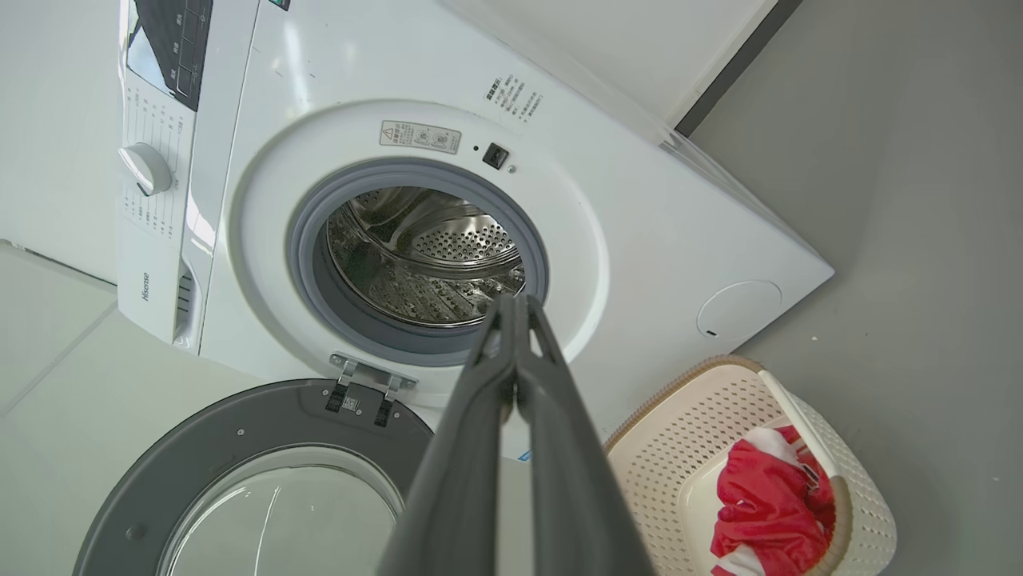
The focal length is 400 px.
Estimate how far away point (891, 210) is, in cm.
50.5
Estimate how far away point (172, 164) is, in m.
0.426
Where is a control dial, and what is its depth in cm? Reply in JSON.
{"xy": [147, 166], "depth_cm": 41.5}
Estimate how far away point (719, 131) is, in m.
0.883
